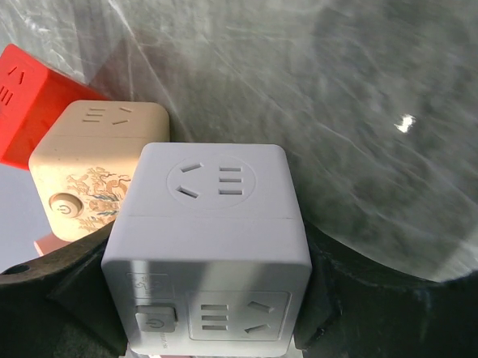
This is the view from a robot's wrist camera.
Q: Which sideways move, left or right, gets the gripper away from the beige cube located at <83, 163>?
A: Right.
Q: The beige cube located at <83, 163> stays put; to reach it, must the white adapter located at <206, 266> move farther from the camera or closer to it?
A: Farther.
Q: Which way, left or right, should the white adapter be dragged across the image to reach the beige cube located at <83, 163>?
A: Left.
